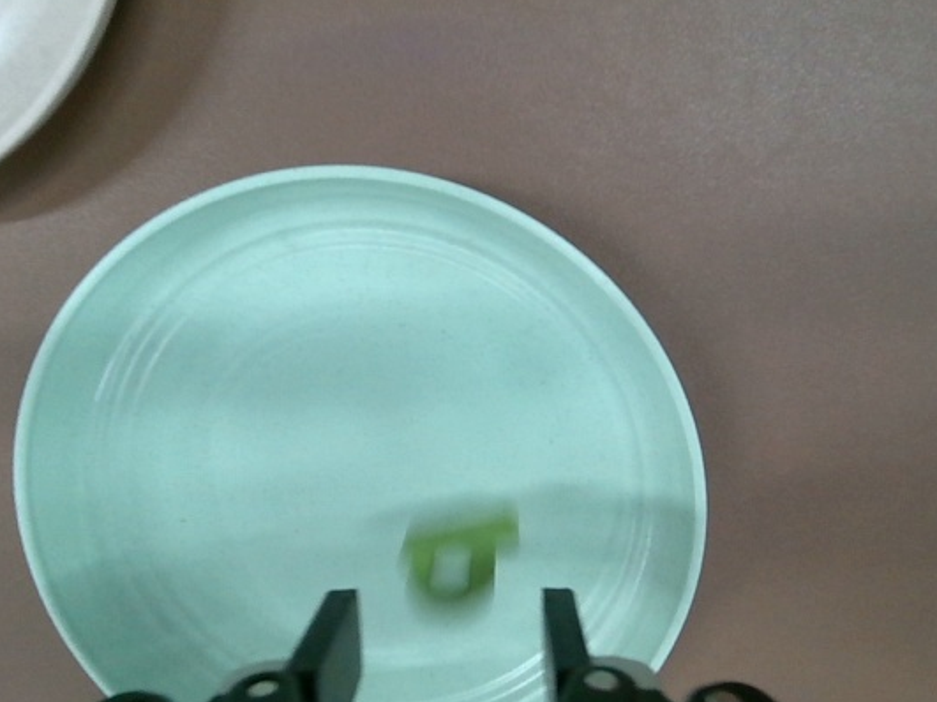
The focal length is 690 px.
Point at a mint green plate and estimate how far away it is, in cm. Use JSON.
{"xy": [327, 365], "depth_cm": 20.7}
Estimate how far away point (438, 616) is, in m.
0.224
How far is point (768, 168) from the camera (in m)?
0.195
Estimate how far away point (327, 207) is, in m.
0.187
